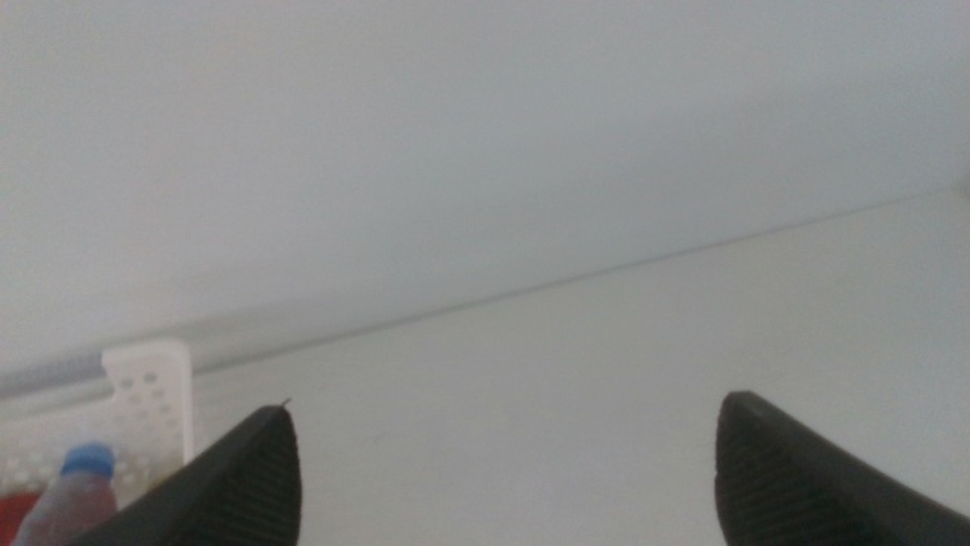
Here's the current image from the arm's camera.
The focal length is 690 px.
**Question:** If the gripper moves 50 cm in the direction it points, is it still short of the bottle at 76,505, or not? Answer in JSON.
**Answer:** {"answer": false}

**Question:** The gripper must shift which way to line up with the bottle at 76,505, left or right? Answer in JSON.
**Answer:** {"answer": "left"}

